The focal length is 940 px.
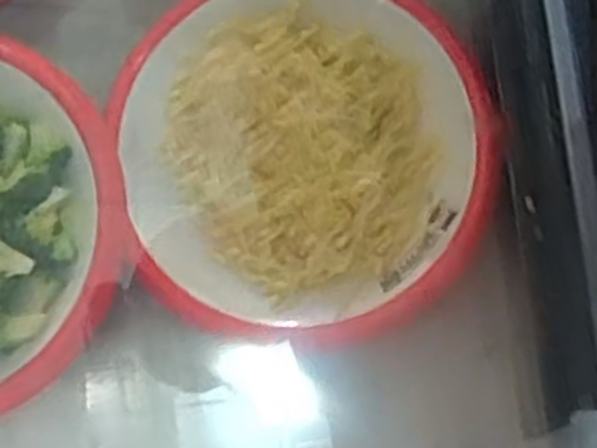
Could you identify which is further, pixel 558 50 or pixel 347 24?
pixel 347 24

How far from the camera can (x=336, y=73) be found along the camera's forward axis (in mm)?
725

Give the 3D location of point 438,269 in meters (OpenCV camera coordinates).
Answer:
(0.102, 0.033, 0.691)

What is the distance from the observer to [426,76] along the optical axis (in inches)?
28.26

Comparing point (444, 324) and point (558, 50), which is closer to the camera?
point (558, 50)

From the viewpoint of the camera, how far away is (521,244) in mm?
713

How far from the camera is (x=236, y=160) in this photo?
71.5 centimetres

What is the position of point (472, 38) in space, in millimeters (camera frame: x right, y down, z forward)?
(134, -143, 711)

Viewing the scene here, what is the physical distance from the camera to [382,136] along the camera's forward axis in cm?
73.0

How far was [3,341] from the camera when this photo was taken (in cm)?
68.9

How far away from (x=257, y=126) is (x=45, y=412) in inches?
11.13

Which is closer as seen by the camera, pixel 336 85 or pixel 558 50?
pixel 558 50

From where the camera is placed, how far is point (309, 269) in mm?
699

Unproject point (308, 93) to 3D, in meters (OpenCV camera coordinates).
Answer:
(0.007, -0.099, 0.704)

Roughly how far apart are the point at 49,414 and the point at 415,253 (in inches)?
12.42

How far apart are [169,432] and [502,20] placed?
0.42 meters

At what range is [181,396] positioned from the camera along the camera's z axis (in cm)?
76.4

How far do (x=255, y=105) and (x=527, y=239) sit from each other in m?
0.23

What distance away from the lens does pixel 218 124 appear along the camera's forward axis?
0.72 m

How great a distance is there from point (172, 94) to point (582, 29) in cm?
32.7

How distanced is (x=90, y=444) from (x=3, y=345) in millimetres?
118
